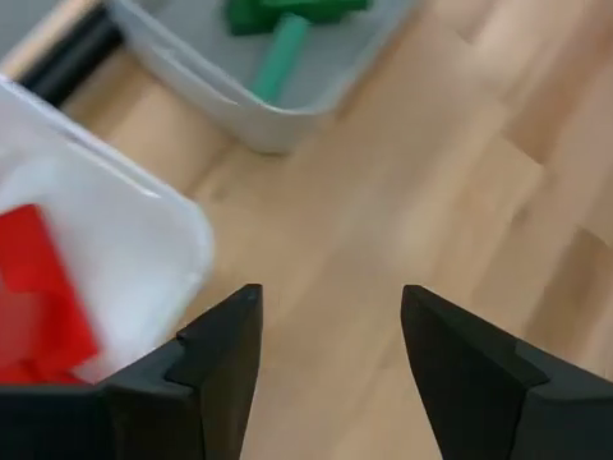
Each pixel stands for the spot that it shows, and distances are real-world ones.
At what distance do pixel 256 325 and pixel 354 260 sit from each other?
0.177 m

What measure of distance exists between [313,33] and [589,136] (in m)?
0.218

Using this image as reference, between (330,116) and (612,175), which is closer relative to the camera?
(330,116)

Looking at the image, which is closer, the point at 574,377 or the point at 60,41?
the point at 574,377

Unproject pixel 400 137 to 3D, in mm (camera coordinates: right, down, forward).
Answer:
(64, -63, 283)

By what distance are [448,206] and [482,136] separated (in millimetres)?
60

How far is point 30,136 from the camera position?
0.715ft

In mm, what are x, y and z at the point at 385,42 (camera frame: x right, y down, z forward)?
(55, -132, 292)

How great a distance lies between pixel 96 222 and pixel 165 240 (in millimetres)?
41

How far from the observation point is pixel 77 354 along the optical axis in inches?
8.38

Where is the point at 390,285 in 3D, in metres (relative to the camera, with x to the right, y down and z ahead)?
(0.053, 0.035, 0.264)

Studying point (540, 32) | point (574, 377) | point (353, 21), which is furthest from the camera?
point (540, 32)

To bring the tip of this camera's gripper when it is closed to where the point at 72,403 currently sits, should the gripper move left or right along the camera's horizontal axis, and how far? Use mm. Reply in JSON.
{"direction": "left", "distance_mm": 28}

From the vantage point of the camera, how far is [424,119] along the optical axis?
0.288 meters

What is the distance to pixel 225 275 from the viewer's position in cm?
24.7

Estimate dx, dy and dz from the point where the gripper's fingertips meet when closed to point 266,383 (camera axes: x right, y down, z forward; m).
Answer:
(-0.032, 0.070, 0.131)

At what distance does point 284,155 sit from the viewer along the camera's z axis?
267 millimetres

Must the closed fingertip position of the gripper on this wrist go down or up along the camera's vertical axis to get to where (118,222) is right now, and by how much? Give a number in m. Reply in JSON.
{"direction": "up", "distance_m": 0.024}

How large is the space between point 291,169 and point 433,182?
0.318ft

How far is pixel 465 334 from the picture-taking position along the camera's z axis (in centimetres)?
7.8

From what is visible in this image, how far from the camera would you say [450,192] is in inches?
11.11

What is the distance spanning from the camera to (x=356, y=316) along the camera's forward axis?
257 mm

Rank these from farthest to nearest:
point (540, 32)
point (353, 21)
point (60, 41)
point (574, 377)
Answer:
point (540, 32) → point (353, 21) → point (60, 41) → point (574, 377)

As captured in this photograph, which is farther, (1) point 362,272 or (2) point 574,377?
(1) point 362,272

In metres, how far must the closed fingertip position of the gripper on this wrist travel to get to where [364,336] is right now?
0.155

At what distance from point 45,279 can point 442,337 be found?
0.213m

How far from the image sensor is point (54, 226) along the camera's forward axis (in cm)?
23.5
